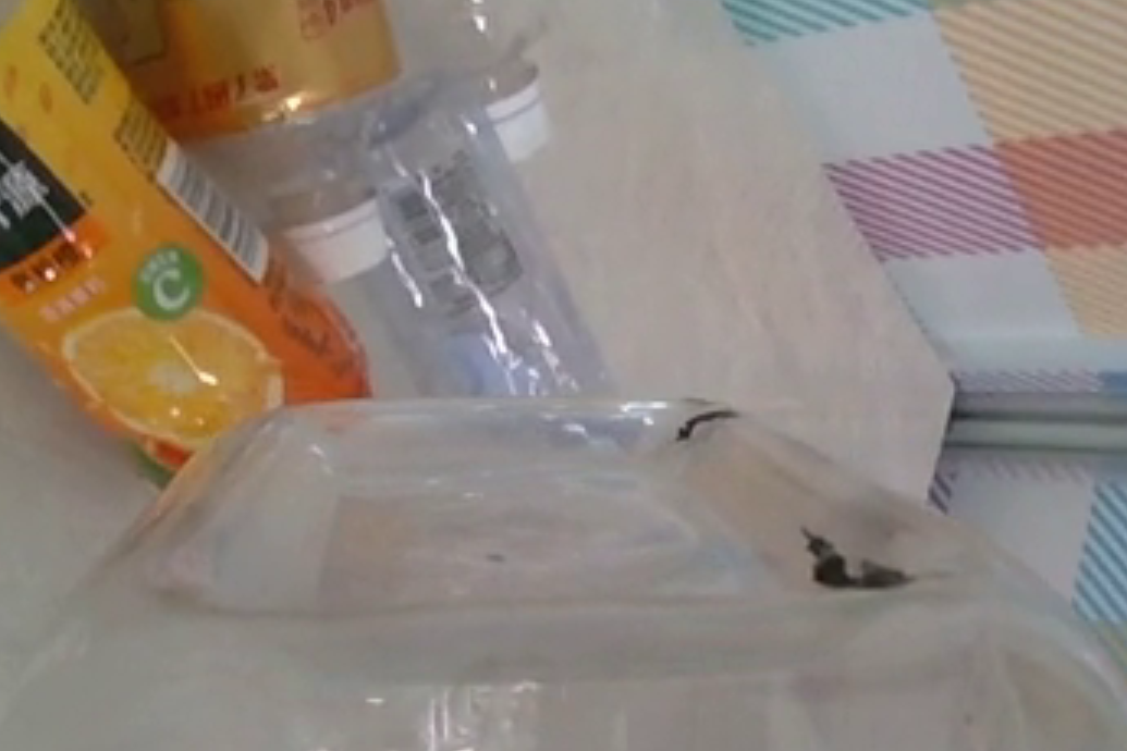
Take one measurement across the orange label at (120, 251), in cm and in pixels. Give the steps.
Physical size ≈ 5.3 cm
Edge pixels: (22, 341), (203, 177)
Size in pixels = √((203 - 22)² + (341 - 177)²) = 244 px
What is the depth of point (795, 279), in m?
0.62
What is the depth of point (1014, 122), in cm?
57.9
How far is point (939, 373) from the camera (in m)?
0.76
